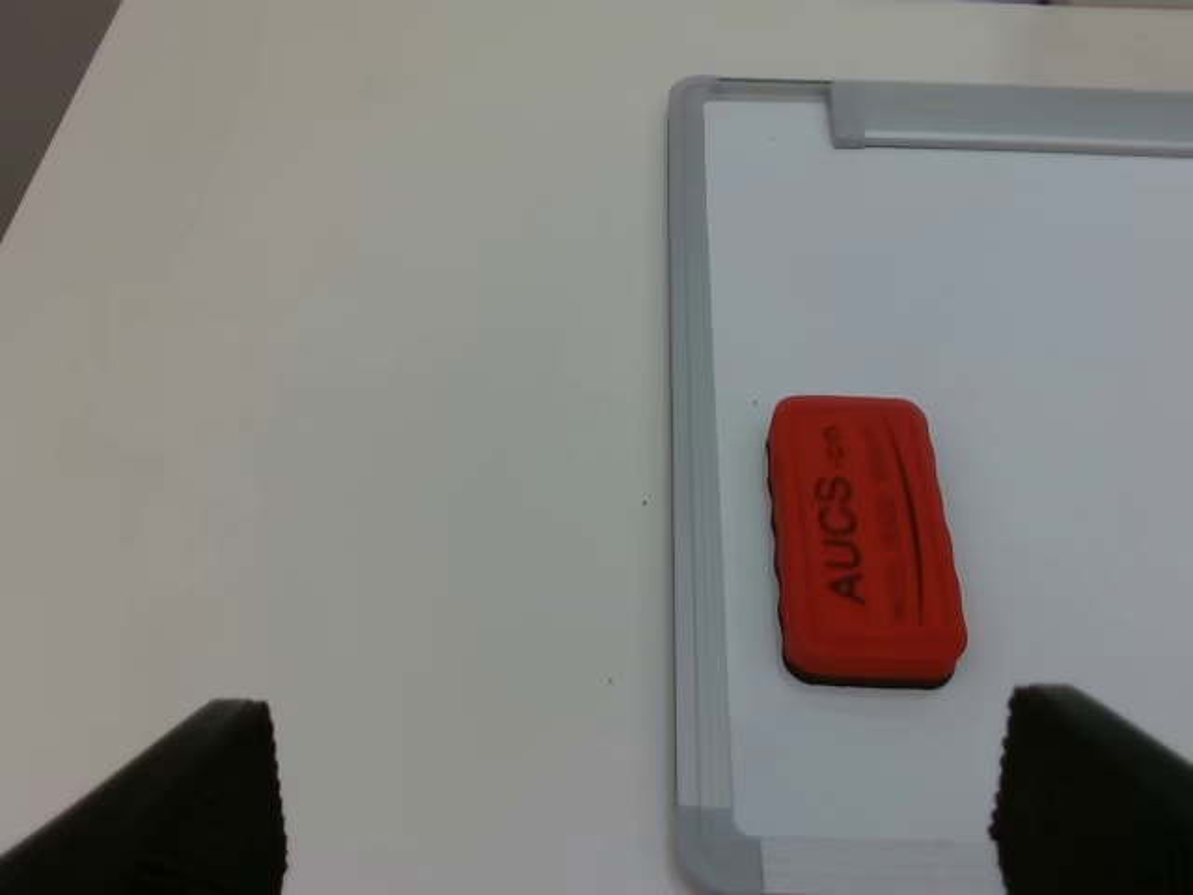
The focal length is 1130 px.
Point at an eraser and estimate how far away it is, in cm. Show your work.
Location: (862, 541)
Opposite edges: (775, 548), (950, 535)
Apparent size = sqrt((950 - 775)**2 + (548 - 535)**2) = 175 px
Real size ~ 5.9 cm
Distance = focal length * real size / apparent size = 1130 * 5.9 / 175 = 38.1 cm
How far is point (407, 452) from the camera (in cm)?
43.2
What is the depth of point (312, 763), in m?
0.354
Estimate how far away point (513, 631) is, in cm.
38.5
